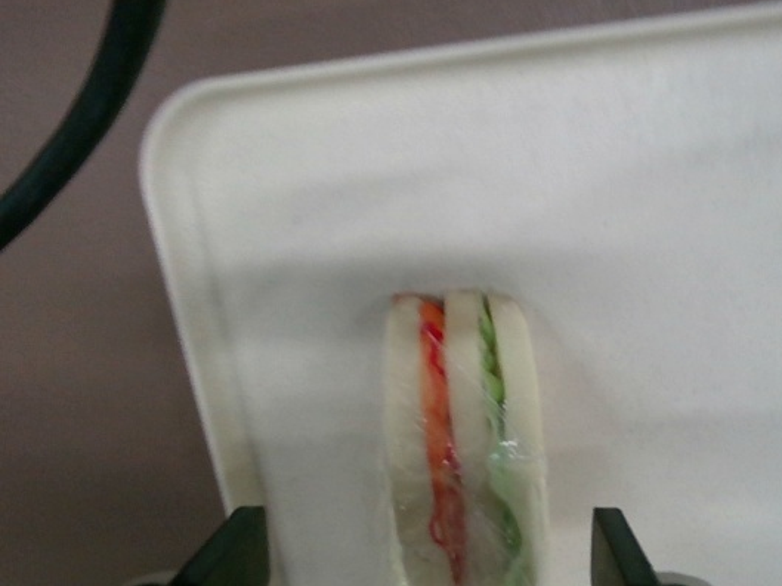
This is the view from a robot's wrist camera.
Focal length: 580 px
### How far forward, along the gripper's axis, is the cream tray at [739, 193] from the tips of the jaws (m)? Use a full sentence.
The remaining forward travel before the fingers are even with the cream tray at [739, 193] is 0.043 m.

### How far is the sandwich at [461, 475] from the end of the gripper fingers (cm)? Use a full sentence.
The distance separating the sandwich at [461, 475] from the fingertips is 1.4 cm.

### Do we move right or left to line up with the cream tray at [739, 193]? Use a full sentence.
The side of the gripper that the cream tray at [739, 193] is on is the right.

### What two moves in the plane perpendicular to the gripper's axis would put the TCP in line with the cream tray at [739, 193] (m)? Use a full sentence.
The alignment correction needed for the cream tray at [739, 193] in gripper coordinates is 0.100 m to the right and 0.093 m up.

